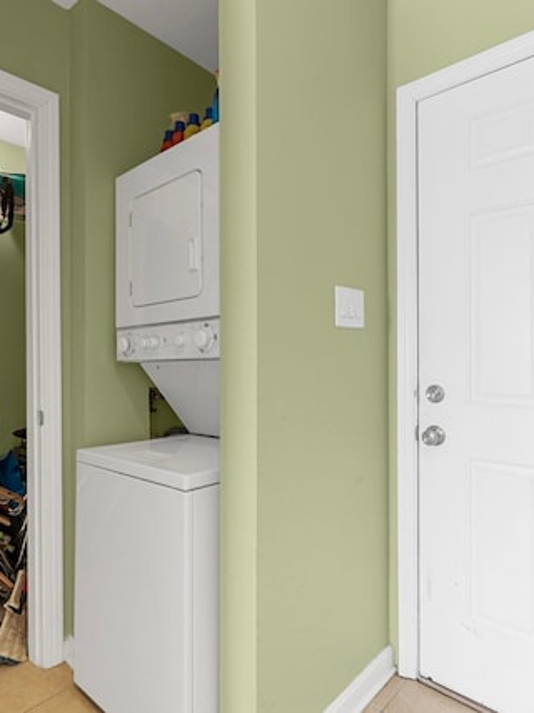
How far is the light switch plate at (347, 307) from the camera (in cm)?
151.6
